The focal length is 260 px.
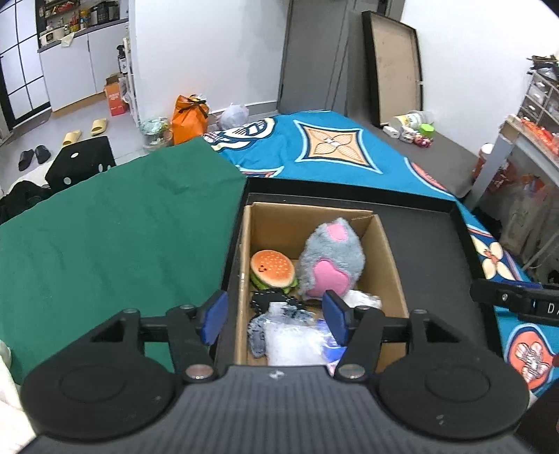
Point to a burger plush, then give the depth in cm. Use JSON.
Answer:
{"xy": [273, 269], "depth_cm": 29.1}

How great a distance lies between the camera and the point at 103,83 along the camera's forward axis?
1650 millimetres

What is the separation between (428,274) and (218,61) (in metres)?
1.461

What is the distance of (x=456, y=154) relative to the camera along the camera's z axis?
71.0 centimetres

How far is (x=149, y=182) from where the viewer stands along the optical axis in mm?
441

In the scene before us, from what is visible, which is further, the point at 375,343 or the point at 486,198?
the point at 486,198

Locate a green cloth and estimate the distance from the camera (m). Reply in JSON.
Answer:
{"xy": [115, 238], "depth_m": 0.354}

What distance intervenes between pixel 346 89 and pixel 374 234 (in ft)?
1.987

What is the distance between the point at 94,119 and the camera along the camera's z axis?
1.498m

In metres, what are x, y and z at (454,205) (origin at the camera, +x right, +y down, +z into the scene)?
(0.348, -0.053, 0.418)

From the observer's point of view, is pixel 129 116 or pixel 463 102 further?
pixel 129 116

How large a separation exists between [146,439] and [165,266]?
323mm

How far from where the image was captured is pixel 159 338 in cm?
9.0

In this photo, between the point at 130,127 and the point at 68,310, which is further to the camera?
the point at 130,127

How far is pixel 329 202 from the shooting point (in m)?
0.435

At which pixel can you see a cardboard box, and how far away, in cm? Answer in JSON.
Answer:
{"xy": [388, 251], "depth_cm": 25.2}

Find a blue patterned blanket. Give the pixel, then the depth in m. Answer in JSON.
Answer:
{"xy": [314, 154], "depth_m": 0.536}

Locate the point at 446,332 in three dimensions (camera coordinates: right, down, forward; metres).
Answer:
(0.061, 0.035, 0.073)

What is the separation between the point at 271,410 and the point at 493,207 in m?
1.087

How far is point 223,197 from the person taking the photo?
42.8 centimetres

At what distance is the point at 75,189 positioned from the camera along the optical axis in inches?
16.09
